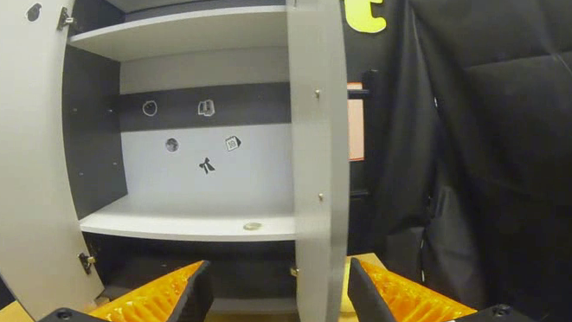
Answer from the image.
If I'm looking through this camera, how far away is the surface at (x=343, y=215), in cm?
19 centimetres
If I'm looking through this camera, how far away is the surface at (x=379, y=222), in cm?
94 centimetres
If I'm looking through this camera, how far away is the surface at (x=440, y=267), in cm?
82 centimetres
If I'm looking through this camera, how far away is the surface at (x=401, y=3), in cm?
87 centimetres
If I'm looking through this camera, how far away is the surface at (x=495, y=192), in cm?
62 centimetres
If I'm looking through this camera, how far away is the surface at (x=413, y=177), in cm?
90 centimetres
